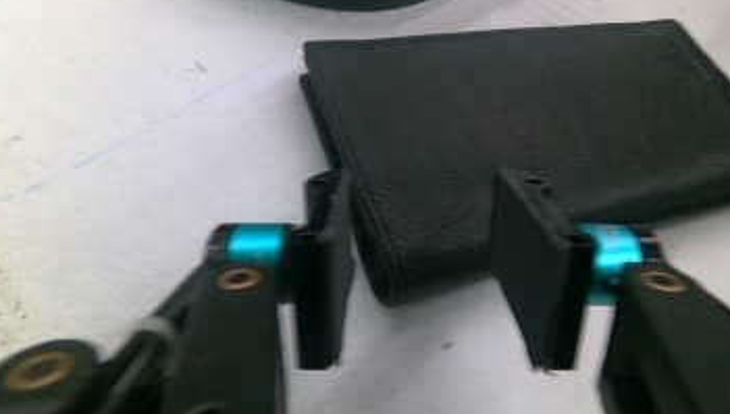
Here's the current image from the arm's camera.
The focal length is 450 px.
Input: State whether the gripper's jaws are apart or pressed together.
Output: Apart
Input: I need to know: is pixel 695,78 over 340 millimetres from the camera?
Output: no
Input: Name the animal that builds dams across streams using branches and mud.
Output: Beaver
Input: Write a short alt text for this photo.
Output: Gripper jaws beside a black leather wallet
Input: Is pixel 73,244 more remote from the camera than the flat black leather wallet @ 548,127?
Output: no
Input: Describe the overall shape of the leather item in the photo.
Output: Flat and rectangular
